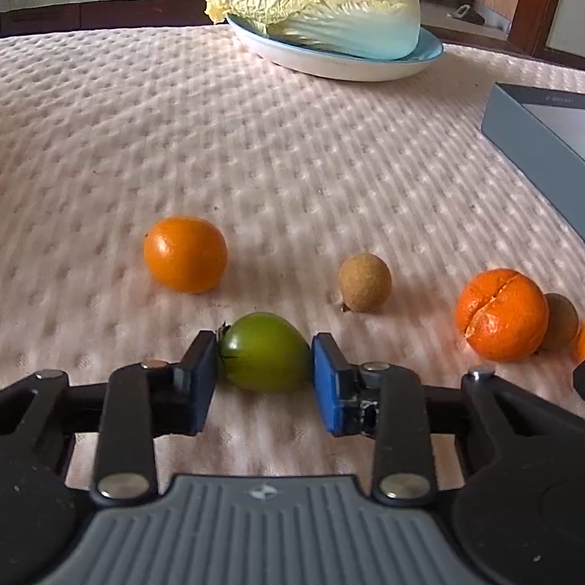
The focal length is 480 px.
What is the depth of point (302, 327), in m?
0.19
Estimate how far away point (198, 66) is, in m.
0.38
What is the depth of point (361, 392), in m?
0.11
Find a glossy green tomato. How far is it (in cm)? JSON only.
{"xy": [265, 352], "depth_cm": 14.3}
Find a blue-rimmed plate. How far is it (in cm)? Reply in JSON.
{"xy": [325, 64], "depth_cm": 35.1}
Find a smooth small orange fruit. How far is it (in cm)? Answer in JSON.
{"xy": [183, 251], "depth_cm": 18.1}
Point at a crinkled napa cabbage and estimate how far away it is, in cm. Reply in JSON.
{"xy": [332, 9], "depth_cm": 37.3}
